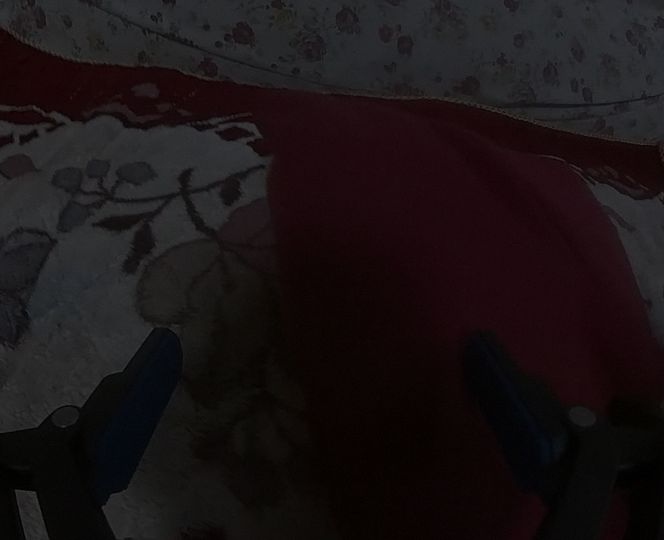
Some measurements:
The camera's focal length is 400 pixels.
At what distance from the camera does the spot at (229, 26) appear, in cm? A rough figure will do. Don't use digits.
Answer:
thirty-five centimetres
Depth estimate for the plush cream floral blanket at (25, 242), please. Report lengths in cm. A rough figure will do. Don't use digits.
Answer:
eighteen centimetres
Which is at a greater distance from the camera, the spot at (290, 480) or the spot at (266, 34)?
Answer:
the spot at (266, 34)
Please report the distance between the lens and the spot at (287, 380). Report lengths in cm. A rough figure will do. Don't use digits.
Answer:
seventeen centimetres
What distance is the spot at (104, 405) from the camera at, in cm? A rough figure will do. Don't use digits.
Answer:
eight centimetres
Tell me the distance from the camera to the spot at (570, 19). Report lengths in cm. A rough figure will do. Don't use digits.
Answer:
thirty-eight centimetres
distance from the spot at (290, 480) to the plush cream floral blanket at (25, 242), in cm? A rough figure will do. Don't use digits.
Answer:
nineteen centimetres
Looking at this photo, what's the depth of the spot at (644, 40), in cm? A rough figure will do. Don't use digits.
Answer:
forty centimetres
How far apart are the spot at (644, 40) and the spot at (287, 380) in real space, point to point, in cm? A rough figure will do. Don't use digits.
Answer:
sixty-eight centimetres
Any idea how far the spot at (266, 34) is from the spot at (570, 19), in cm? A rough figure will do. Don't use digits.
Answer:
forty centimetres
